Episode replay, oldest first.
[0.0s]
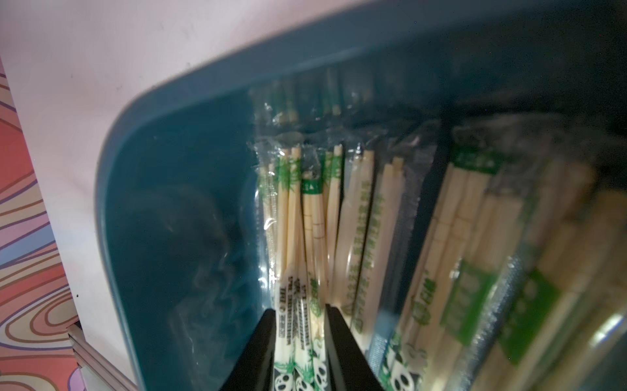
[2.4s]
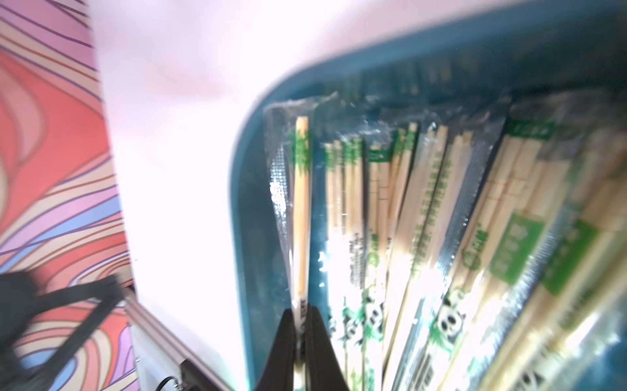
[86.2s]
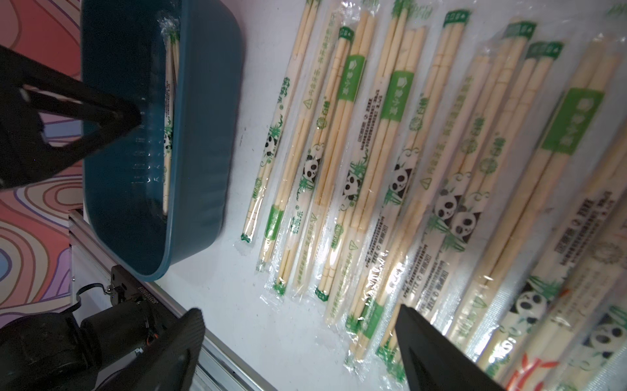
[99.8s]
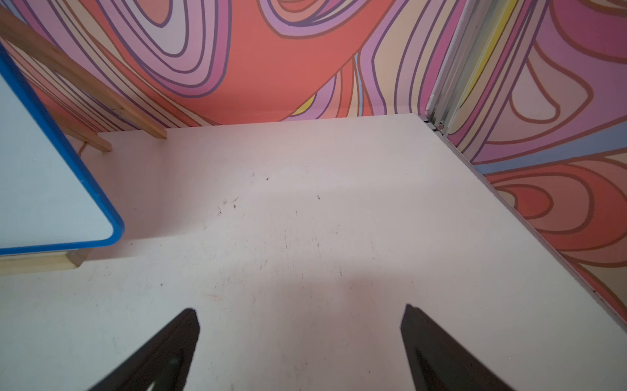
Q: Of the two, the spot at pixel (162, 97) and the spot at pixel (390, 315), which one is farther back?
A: The spot at pixel (162, 97)
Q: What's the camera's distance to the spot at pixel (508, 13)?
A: 29.6 cm
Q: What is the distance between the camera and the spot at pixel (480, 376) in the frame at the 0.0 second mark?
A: 7.5 cm
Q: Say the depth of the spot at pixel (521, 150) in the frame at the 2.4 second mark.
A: 8.6 cm
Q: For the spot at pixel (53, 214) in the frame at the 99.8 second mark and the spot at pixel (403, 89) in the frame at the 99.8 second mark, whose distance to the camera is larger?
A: The spot at pixel (403, 89) in the frame at the 99.8 second mark
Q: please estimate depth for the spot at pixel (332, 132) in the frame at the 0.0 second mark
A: 9.1 cm
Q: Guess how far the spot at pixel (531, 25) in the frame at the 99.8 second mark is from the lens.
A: 27.1 cm
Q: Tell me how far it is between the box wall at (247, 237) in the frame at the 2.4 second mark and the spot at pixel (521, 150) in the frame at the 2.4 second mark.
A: 12.4 cm
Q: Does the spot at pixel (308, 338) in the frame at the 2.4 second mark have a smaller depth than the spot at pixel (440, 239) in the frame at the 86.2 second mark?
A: Yes
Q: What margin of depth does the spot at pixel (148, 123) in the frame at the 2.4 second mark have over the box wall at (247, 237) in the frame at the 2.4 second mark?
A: 14.5 cm
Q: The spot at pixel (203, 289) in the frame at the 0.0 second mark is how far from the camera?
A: 11.1 cm
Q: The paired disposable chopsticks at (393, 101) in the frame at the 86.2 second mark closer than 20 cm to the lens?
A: Yes
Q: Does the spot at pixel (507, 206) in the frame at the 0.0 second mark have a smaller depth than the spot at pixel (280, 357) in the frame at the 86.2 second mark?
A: Yes
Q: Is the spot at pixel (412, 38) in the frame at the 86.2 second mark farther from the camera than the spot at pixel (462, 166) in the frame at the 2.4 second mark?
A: Yes
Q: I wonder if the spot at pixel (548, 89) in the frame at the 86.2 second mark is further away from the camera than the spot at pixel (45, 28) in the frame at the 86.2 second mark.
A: No
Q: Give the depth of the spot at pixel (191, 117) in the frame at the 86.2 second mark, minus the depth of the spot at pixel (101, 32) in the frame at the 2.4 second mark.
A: -12.5 cm
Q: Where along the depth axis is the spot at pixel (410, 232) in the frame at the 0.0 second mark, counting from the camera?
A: 8.4 cm
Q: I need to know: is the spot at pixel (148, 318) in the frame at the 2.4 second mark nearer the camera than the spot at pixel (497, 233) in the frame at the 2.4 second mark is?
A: No
